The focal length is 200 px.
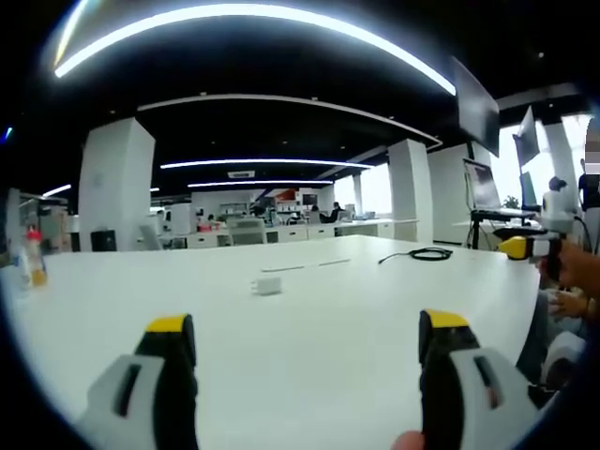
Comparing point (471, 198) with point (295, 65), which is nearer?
point (295, 65)

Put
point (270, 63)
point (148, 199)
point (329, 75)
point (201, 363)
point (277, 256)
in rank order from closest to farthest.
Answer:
point (201, 363) → point (277, 256) → point (270, 63) → point (329, 75) → point (148, 199)

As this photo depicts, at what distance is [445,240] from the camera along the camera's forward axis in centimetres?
430.1

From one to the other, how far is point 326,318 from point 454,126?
193.58 inches

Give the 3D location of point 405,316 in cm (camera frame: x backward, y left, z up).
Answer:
(-24.1, -15.1, -13.6)

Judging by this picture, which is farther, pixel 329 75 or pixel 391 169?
pixel 391 169

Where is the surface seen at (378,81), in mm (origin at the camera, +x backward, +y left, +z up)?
(-2134, -1075, 2056)

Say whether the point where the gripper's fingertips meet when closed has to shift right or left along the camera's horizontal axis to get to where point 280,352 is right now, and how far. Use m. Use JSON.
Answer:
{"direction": "left", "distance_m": 0.024}

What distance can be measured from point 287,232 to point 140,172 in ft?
8.645

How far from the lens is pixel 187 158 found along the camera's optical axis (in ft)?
13.635

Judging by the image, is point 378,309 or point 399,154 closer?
point 378,309

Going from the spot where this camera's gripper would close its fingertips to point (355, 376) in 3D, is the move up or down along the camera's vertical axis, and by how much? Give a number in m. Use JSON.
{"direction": "down", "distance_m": 0.096}

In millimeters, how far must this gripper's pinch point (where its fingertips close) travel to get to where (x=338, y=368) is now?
109

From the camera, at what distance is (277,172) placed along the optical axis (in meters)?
5.389

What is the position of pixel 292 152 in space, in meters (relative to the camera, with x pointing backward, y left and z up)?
(-4.842, 0.296, 1.845)

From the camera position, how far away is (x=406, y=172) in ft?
13.476

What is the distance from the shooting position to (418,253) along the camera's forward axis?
2.020 feet

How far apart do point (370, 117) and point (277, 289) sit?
3.668 m

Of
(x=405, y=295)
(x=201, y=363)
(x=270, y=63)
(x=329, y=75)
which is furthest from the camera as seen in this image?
(x=329, y=75)

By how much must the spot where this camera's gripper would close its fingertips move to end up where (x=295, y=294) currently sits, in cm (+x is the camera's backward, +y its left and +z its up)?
(-25.1, 1.3, -9.0)

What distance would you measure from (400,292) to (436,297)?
0.240 feet

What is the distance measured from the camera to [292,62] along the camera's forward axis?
1801 mm

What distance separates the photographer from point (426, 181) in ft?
13.229

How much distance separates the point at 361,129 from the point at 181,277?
423.8 cm

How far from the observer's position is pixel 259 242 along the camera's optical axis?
7.172 ft

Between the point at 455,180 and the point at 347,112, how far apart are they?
3413 millimetres

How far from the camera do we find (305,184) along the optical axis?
5.708m
